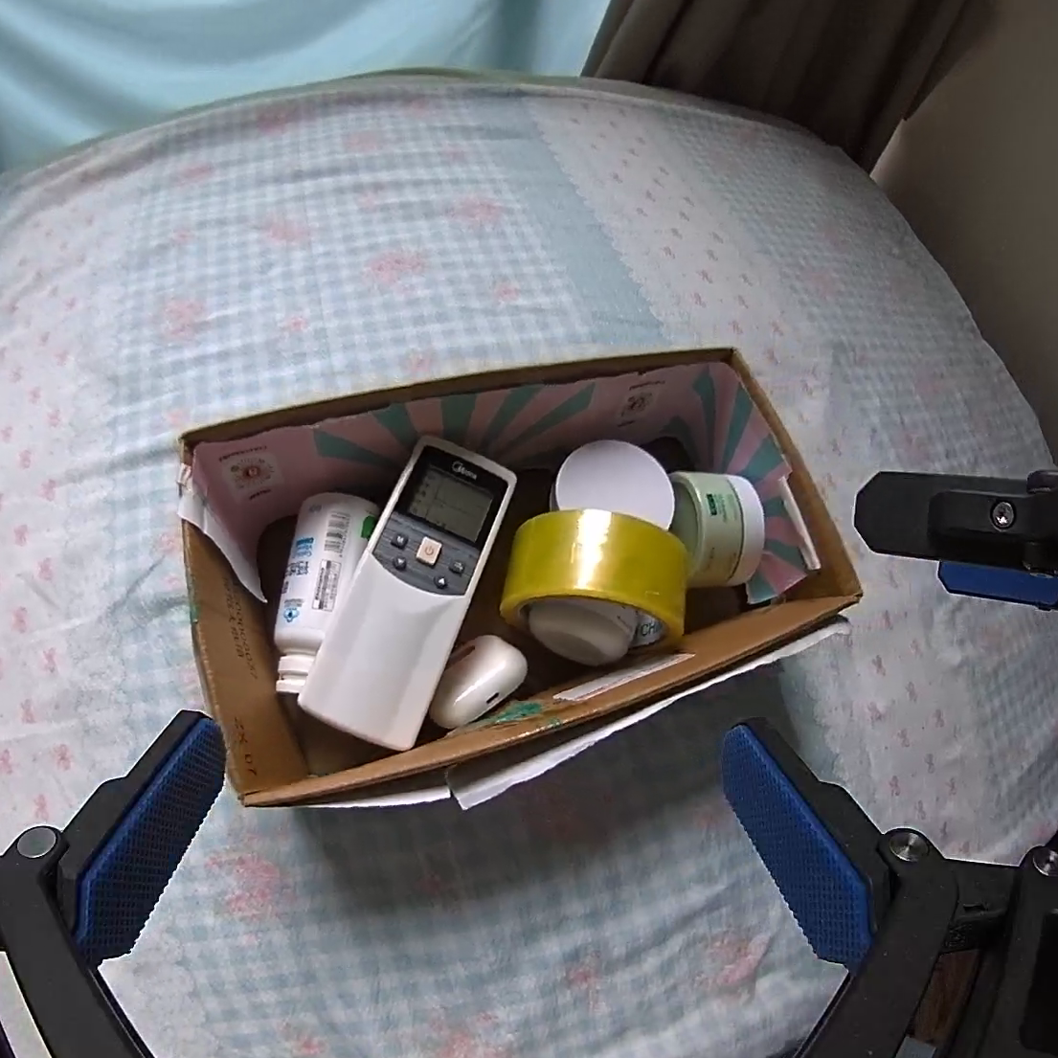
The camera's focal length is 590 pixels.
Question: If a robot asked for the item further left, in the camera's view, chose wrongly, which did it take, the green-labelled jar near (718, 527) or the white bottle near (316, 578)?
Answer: the green-labelled jar

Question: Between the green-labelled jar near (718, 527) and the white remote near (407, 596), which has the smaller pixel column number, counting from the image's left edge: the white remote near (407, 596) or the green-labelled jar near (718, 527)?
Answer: the white remote

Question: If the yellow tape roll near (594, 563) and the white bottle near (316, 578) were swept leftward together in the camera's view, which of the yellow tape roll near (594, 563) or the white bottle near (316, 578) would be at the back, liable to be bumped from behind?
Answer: the yellow tape roll

